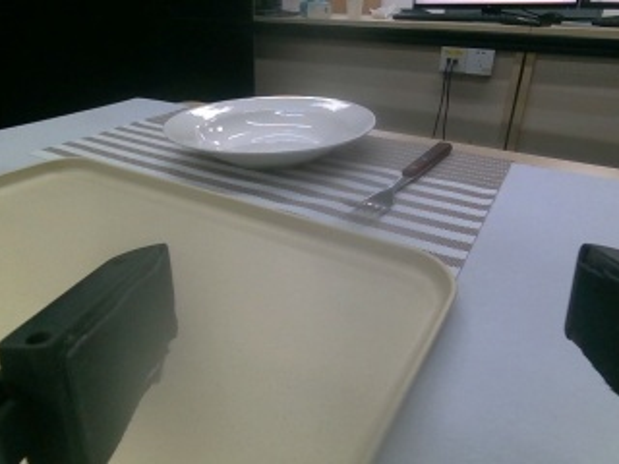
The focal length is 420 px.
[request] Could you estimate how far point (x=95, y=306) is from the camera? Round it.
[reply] 7 cm.
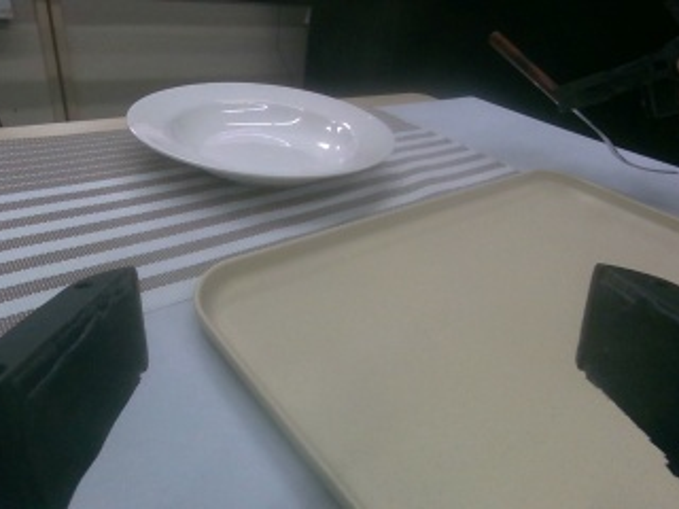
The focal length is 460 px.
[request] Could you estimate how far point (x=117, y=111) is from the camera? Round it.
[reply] 142 cm.
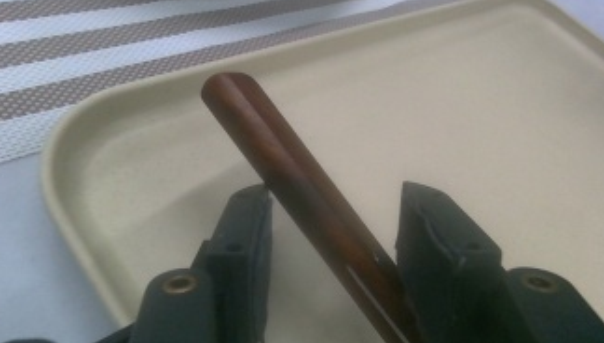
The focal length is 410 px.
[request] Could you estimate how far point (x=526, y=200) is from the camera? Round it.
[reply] 18 cm.
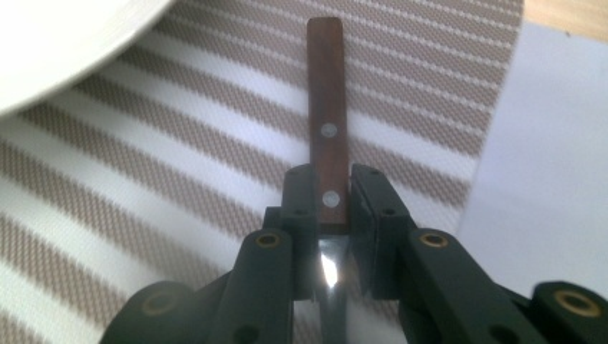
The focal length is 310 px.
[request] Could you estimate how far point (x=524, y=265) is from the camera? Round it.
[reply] 10 cm.
